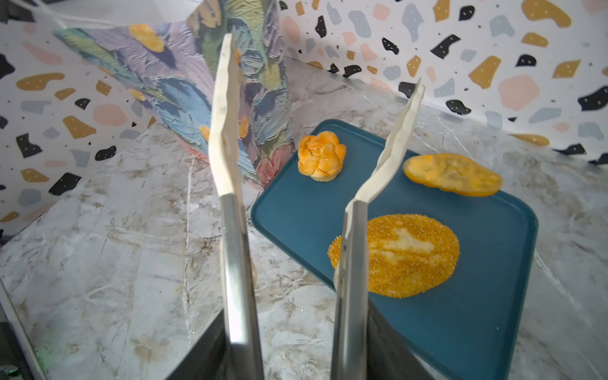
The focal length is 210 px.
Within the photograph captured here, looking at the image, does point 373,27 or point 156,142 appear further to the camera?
point 156,142

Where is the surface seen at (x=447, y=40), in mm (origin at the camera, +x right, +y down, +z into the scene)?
(268, -249, 385)

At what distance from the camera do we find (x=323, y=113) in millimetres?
478

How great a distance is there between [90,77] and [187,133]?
12.38 inches

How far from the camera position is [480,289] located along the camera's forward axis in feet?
0.938

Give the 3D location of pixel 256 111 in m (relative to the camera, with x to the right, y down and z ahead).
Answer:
(-0.056, -0.094, 0.281)

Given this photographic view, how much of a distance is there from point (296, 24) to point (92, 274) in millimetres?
646

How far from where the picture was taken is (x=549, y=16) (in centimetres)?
30.0

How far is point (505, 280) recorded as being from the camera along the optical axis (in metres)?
0.289

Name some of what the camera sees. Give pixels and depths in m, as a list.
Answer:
- tray (477,296): 0.282 m
- glossy seeded loaf (404,256): 0.253 m

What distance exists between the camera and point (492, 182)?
31.0 cm

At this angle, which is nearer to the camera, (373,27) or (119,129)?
(373,27)

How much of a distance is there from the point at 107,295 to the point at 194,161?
25.2cm

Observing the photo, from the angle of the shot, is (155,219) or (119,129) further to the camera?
(119,129)

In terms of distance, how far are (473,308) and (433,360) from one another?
84mm

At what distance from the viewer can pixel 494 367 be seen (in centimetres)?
24.8

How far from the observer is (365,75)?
523 mm

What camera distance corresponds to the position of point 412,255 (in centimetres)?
25.5
